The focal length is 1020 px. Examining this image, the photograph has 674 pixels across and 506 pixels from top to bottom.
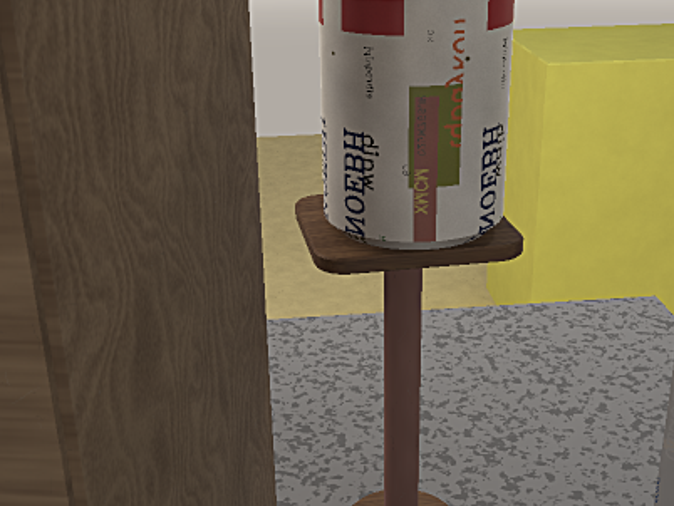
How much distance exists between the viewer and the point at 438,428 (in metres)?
0.674

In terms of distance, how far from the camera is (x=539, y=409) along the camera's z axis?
2.276 ft

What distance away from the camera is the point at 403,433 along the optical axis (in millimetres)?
536

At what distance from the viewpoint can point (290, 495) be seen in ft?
1.989

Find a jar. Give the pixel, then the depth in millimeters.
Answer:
(414, 84), 429 millimeters

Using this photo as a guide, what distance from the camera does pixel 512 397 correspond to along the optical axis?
70.9 centimetres

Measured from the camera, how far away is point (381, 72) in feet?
1.413

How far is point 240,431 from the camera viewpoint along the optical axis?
0.418 meters
